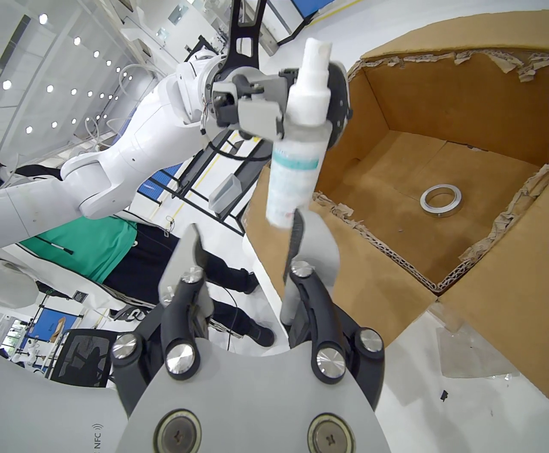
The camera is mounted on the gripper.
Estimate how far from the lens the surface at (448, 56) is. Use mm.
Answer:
204 millimeters
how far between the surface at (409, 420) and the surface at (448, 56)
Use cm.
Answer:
41.2 centimeters
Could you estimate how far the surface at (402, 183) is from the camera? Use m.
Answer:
0.336 meters
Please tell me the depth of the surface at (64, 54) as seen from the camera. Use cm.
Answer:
336.1 centimeters
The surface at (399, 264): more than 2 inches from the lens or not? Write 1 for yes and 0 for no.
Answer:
1
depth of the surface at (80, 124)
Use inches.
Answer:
175.1 inches
